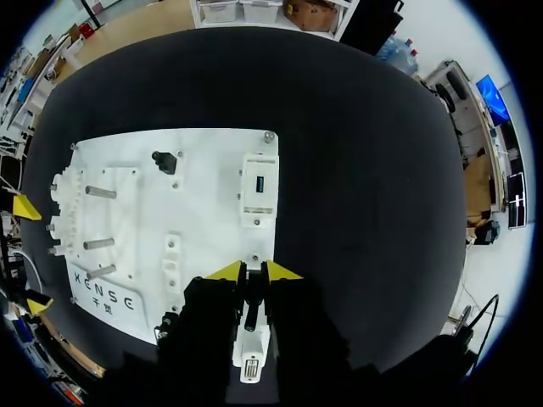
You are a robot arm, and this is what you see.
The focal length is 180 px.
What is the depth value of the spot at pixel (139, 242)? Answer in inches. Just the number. 5.6
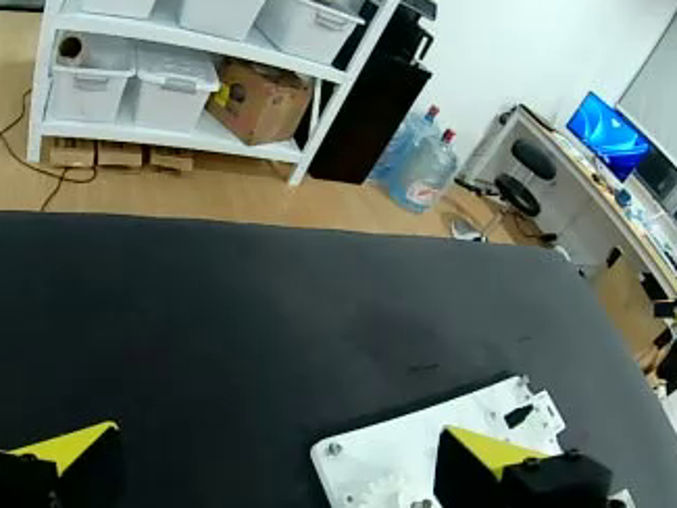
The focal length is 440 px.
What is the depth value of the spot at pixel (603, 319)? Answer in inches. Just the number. 31.4
